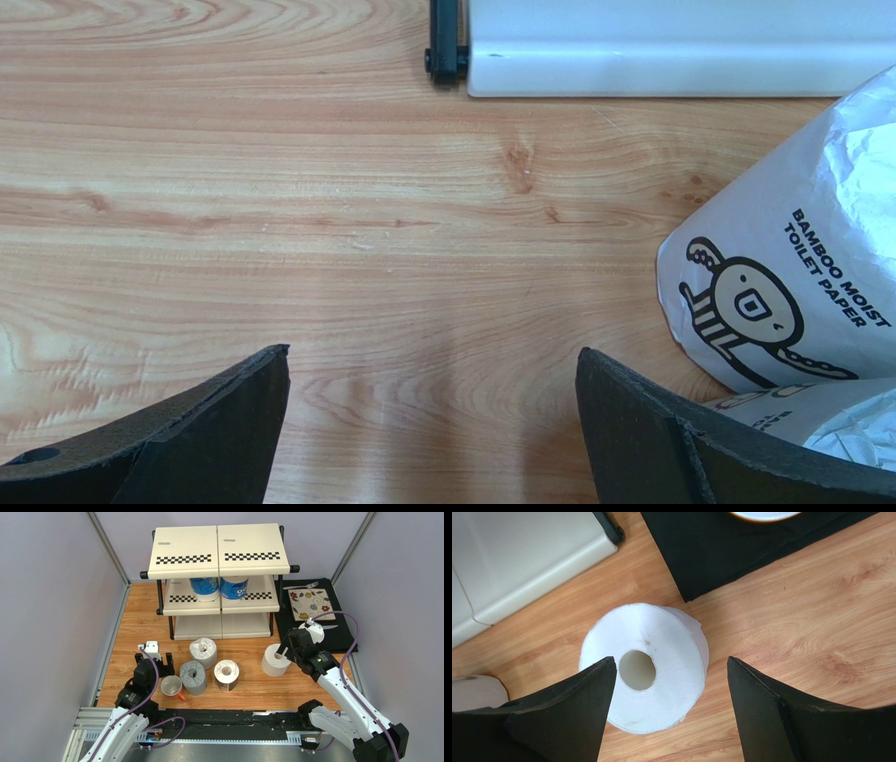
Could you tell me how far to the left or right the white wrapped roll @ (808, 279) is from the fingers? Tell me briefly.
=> 117 millimeters right, roughly.
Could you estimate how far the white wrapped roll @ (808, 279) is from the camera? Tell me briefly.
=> About 162 millimeters from the camera.
